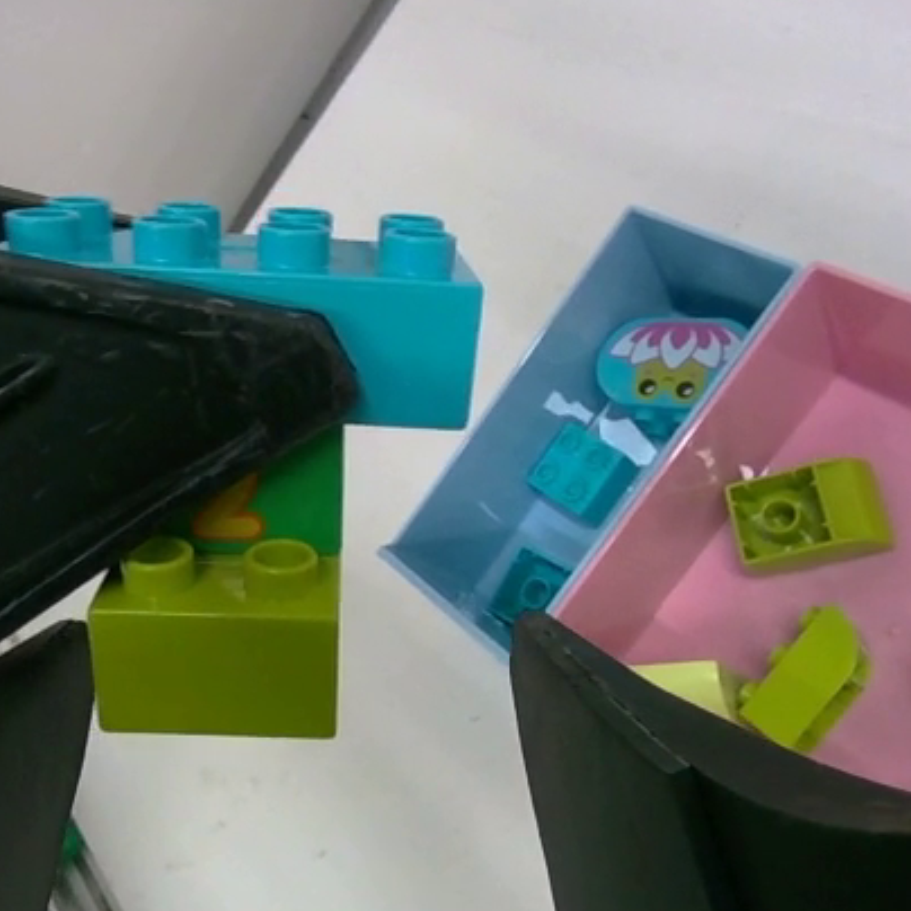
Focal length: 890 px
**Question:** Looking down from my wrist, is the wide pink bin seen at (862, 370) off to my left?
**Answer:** no

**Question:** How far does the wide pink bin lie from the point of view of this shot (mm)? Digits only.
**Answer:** 330

